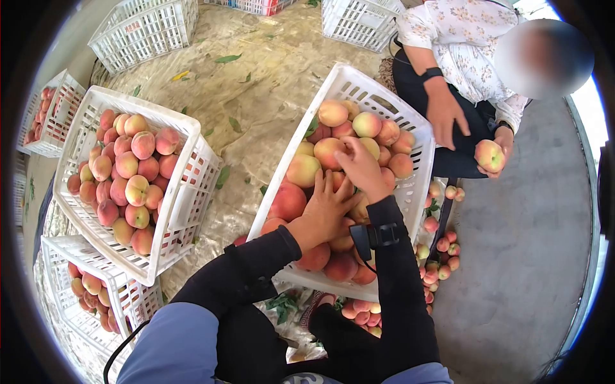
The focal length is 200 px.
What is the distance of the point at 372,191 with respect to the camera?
0.336 metres

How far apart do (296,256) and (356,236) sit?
11.4cm

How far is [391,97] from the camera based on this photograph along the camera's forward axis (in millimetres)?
450

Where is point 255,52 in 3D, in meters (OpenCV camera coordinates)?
(-0.248, -0.588, 0.662)

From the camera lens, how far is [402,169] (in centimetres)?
48.9

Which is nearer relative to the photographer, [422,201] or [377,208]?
[377,208]

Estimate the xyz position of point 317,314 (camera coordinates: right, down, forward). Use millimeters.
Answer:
(14, 413, 557)

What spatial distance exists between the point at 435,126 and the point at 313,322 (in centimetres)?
67.6

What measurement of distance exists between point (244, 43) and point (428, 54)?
0.740 metres

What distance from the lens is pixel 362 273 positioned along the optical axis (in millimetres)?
438

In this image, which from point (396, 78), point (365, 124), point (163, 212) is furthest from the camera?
point (396, 78)

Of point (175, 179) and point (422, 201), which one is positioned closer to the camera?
point (175, 179)

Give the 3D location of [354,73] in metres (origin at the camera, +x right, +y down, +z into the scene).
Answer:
(0.103, -0.294, 0.425)

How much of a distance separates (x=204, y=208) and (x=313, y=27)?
3.162ft

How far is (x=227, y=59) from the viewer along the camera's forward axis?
615mm

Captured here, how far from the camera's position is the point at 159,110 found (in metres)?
0.284

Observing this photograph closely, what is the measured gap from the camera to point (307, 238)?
324mm

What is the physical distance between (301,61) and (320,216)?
704mm

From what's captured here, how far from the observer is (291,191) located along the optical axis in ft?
1.298

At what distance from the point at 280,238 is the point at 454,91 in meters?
0.631

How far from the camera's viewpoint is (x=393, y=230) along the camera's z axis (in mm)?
307

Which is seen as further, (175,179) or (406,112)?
(406,112)

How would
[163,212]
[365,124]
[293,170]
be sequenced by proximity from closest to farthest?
[163,212] → [293,170] → [365,124]
